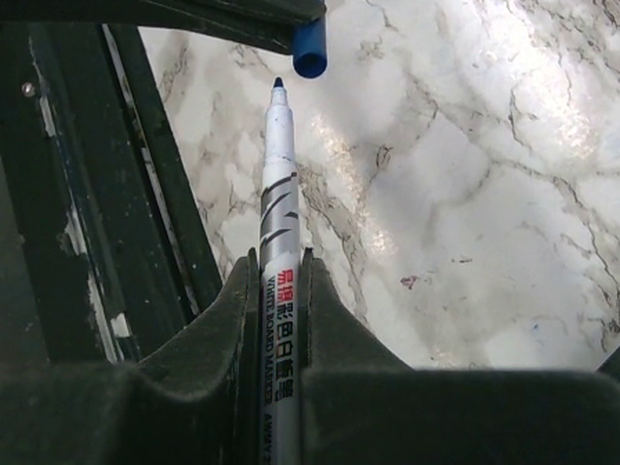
Input: Please compare the surface at <474, 359> and the surface at <336, 400> and say which is nearer to the camera.
Output: the surface at <336, 400>
Input: When you look at this photo, can you tell me which of the two, the surface at <269, 174> or the surface at <580, 243>, is positioned farther away from the camera that took it?
Output: the surface at <580, 243>
Input: Determine whether the surface at <203, 235> or the surface at <401, 69> is closer to the camera.
Output: the surface at <401, 69>
